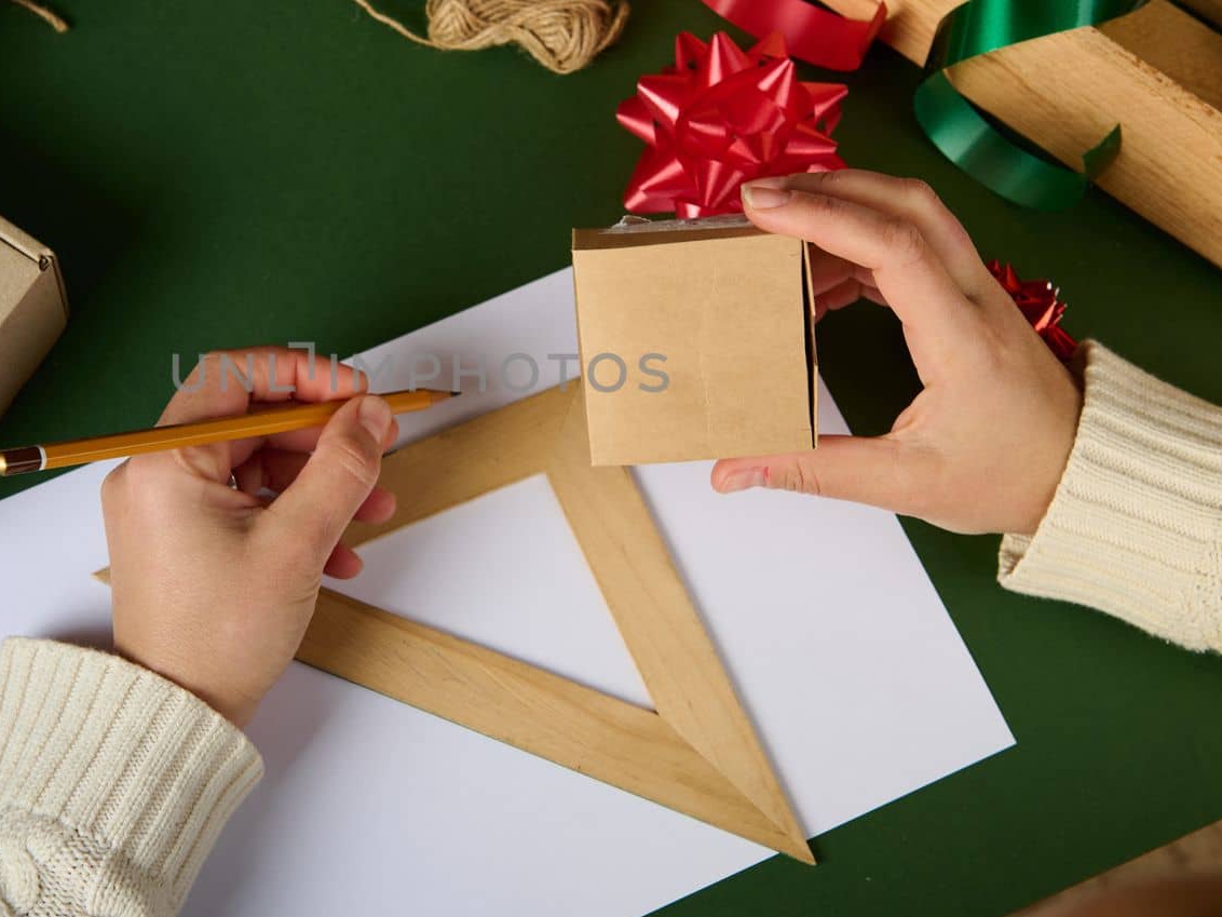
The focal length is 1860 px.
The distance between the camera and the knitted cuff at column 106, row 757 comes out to 669 millimetres.
